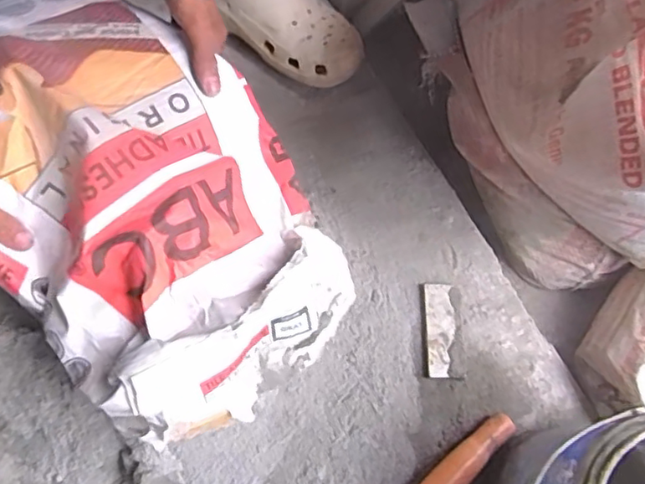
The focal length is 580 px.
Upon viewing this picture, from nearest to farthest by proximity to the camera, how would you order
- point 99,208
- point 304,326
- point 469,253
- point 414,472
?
point 99,208 → point 304,326 → point 414,472 → point 469,253

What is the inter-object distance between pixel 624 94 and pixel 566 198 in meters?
0.146

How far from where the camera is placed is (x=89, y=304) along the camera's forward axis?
0.448 metres

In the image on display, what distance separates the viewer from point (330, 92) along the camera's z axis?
2.395 feet

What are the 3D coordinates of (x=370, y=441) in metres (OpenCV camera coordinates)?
(0.047, 0.199, 0.585)

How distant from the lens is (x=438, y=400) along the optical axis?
0.620 m

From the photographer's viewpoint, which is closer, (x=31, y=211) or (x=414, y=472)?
(x=31, y=211)

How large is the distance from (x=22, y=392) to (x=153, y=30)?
1.192ft

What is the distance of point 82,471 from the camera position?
55.0 centimetres

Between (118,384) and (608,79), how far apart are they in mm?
427

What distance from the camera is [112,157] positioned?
0.443 metres

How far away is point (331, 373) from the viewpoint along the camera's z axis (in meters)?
0.586

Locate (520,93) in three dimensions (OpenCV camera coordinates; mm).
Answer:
(171, -129, 517)

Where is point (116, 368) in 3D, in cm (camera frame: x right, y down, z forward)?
(-15.3, 9.3, 42.5)

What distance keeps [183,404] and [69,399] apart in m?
0.162

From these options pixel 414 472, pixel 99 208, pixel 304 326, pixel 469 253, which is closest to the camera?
pixel 99 208

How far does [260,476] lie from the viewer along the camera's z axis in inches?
22.33

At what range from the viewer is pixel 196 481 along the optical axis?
547mm

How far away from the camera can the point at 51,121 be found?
1.505 feet

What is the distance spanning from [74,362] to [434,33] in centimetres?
49.0

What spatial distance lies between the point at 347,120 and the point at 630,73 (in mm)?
349

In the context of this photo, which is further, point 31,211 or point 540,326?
point 540,326
